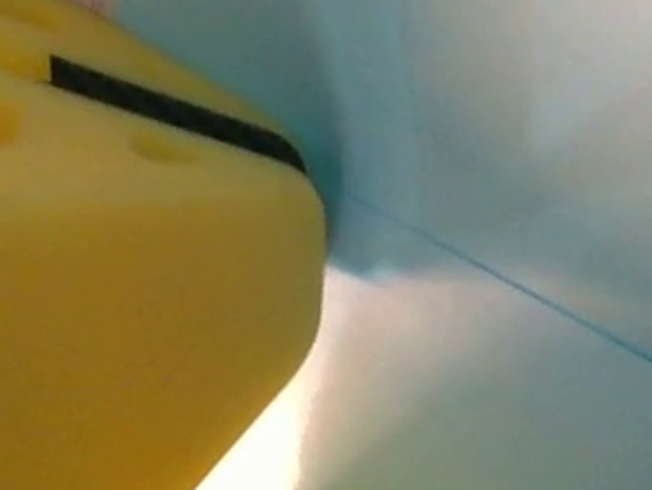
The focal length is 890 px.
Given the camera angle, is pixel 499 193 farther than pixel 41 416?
Yes

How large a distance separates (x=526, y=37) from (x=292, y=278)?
0.077 feet

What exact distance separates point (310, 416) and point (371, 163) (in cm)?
2.7

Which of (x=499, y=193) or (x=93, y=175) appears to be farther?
(x=499, y=193)

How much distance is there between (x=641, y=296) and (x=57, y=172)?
4.1cm

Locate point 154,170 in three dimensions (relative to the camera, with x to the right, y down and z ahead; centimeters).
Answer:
(-1.0, -0.4, 5.2)

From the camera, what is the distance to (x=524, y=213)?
0.067 metres

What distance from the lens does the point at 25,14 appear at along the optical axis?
0.253ft

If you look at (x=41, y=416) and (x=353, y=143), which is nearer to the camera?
(x=41, y=416)

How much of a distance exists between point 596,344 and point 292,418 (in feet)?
0.107

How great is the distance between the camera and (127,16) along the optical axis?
0.082m

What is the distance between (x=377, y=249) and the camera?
7.5cm

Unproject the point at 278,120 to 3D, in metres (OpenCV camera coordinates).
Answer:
(-0.004, -0.011, 0.077)

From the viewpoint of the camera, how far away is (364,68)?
7.0 cm

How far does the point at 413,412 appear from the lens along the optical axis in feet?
0.256

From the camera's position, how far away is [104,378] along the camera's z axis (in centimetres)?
4.7

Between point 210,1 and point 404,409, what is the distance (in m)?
0.040

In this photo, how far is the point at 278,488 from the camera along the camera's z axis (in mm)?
91

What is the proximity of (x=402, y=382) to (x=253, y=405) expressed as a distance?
0.065 feet

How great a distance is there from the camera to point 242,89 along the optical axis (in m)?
0.078

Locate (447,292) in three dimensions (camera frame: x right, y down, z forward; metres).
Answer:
(0.010, 0.004, 0.073)
